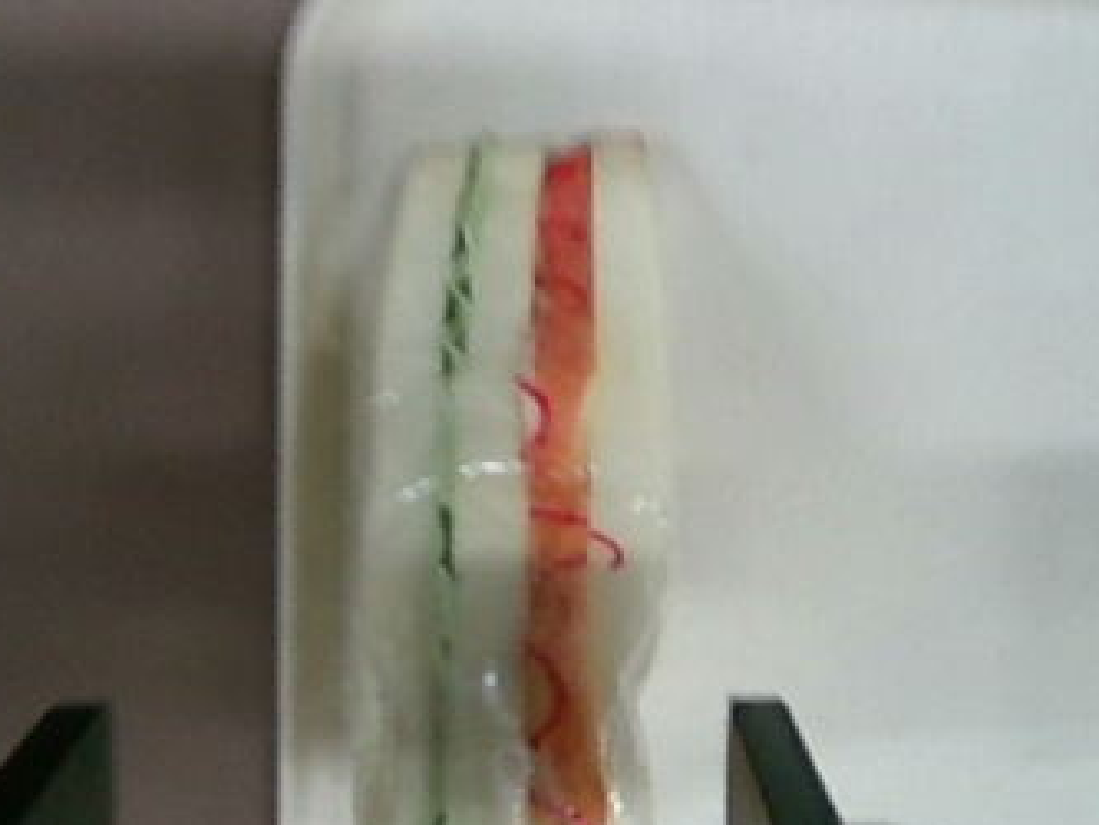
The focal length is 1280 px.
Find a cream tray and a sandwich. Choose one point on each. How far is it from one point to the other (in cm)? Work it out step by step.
Cream tray: pixel (1018, 143), depth ≈ 26.9 cm
Sandwich: pixel (523, 539), depth ≈ 18.6 cm
Difference across the image ≈ 11.8 cm
Depth difference = 26.9 - 18.6 = 8.3 cm
Distance = √(difference across the image² + depth difference²) = √(11.8² + 8.3²) = 14.4 cm
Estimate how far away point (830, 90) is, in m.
0.266
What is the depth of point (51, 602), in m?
0.278
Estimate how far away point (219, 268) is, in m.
0.267
